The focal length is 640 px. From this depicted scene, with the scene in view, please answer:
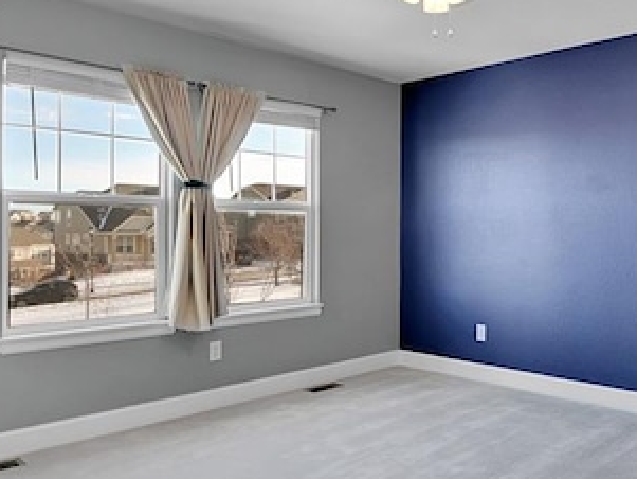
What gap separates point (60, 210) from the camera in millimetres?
4015

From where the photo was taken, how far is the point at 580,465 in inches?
122

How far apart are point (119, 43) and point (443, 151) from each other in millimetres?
2544

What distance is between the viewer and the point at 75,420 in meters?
3.97

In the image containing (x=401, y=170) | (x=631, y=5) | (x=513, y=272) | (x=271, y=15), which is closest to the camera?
(x=631, y=5)

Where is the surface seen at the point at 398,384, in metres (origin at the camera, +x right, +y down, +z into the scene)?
(0.64, 1.12, 4.89)

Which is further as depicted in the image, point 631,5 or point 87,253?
point 87,253

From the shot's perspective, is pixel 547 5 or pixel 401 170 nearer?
pixel 547 5

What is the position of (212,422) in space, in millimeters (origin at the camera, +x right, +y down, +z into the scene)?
(-614, 1130, 4158)

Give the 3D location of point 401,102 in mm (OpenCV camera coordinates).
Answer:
(760, -1225, 5675)

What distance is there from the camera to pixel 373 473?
315cm

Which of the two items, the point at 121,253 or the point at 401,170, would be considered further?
the point at 401,170

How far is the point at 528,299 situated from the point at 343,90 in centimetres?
225

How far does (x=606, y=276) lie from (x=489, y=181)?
1.24 metres

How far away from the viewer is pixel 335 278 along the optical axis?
17.2 feet

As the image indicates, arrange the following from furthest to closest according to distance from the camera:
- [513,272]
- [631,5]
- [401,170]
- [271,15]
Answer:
[401,170] → [513,272] → [271,15] → [631,5]

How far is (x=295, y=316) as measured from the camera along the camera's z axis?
16.3 feet

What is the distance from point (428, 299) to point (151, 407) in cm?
235

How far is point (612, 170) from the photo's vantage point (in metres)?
4.11

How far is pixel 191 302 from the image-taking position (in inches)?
170

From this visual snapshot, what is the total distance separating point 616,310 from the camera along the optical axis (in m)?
4.07

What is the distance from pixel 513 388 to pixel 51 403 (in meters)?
3.01

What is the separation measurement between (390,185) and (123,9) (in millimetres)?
2516
